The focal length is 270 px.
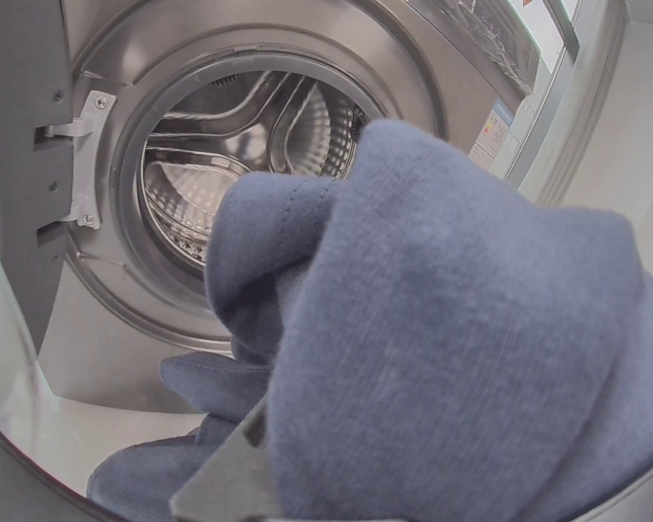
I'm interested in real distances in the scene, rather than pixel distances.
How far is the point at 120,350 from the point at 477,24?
0.602m

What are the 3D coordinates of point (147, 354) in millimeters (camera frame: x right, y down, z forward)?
(-246, 139, 331)

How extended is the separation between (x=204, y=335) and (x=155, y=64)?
0.323 meters

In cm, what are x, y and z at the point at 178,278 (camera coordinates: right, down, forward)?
(-17.6, 2.6, 30.1)

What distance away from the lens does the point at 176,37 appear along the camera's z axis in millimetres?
148

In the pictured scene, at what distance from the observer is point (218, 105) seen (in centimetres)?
41.4

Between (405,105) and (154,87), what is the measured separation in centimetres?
24.7

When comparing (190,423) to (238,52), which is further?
(190,423)

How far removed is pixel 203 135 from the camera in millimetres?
436

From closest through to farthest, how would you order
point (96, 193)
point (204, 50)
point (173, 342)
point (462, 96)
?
point (204, 50) → point (96, 193) → point (462, 96) → point (173, 342)

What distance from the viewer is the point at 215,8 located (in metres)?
0.142

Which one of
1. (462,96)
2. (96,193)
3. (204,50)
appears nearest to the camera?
(204,50)

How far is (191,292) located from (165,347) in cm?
10.1

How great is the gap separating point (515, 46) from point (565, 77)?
1994mm

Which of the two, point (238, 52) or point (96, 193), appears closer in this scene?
point (238, 52)

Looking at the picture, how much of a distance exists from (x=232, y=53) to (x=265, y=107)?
0.981ft

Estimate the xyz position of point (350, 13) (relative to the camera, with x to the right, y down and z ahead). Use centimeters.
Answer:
(1.9, -21.8, 17.2)

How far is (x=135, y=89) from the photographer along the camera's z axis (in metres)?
0.161

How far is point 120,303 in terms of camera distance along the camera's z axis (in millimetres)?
277

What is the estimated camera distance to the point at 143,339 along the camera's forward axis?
31.2cm

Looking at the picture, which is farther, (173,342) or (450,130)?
(173,342)

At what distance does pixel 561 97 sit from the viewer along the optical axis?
1.222 meters

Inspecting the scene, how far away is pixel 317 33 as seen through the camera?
0.180 m
